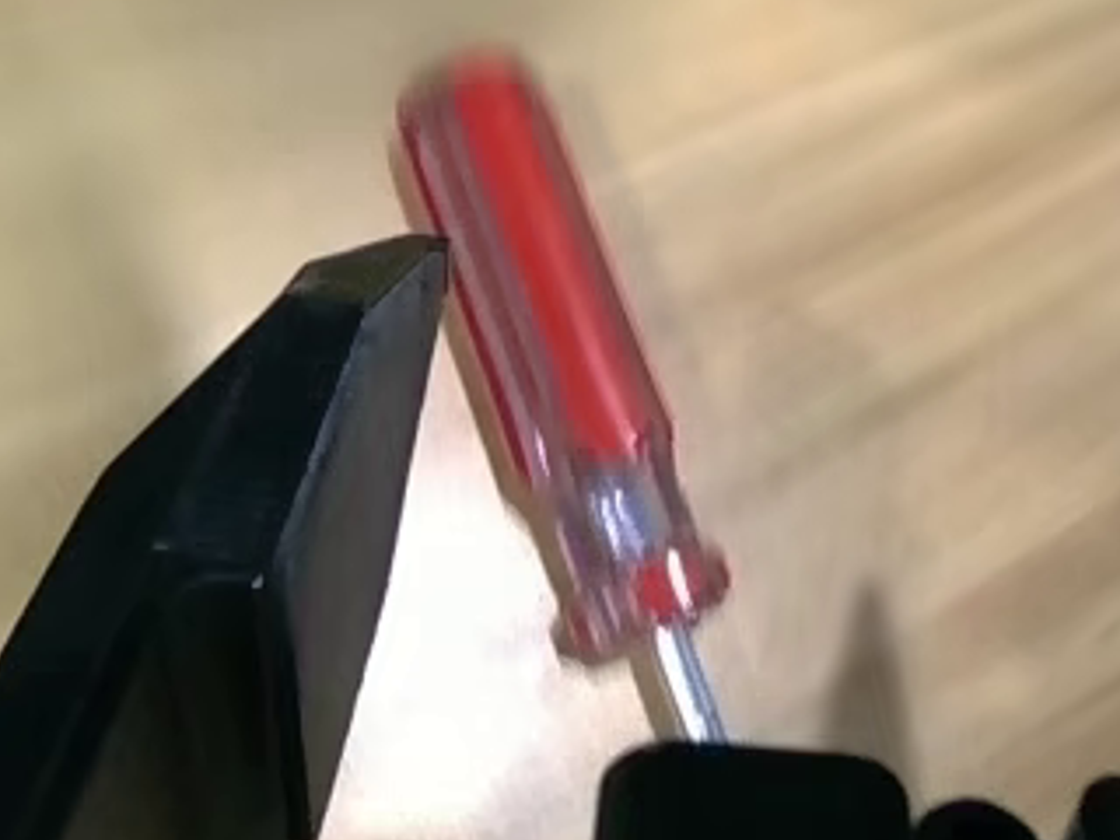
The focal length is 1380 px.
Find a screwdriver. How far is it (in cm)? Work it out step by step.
Location: (558, 355)
Opposite edges: (499, 427), (653, 379)
Size in the image = √((653 − 499)² + (427 − 379)²) = 161 px
Physical size ≈ 2.2 cm
Depth = focal length × physical size / size in the image = 1380 × 2.2 / 161 = 18.9 cm
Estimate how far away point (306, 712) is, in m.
0.084
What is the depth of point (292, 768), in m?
0.085
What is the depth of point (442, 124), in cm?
19.6
